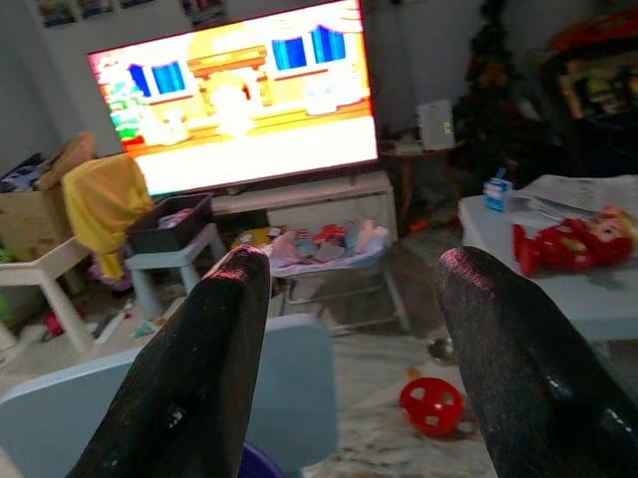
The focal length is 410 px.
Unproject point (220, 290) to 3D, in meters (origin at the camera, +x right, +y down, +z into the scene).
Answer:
(-0.017, 0.010, 0.071)

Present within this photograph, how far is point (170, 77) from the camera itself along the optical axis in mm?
1667

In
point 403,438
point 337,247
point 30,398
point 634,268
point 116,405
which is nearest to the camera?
point 116,405

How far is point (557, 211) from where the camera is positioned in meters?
0.858

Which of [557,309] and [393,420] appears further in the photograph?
[393,420]

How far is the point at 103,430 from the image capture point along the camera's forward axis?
59 millimetres

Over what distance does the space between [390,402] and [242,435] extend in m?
1.082

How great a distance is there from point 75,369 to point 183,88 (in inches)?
58.57

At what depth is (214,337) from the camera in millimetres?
63

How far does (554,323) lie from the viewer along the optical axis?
66 millimetres

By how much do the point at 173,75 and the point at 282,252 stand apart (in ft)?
3.000

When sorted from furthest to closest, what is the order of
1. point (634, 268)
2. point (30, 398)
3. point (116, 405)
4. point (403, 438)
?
point (403, 438)
point (634, 268)
point (30, 398)
point (116, 405)

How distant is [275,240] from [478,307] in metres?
1.322

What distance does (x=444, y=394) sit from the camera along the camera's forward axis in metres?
0.995

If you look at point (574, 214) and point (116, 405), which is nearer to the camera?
point (116, 405)

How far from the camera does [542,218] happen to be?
852 millimetres

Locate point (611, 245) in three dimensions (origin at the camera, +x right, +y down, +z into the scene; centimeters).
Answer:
(48.0, 2.2, 65.5)

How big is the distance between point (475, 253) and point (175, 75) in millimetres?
1804

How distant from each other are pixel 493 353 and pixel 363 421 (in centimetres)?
105.8

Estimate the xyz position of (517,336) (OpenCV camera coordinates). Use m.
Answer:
(0.033, 0.017, 0.065)

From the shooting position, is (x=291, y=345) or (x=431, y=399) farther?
(x=431, y=399)

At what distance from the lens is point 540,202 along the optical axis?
0.891 meters

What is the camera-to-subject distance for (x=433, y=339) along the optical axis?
1.216 m
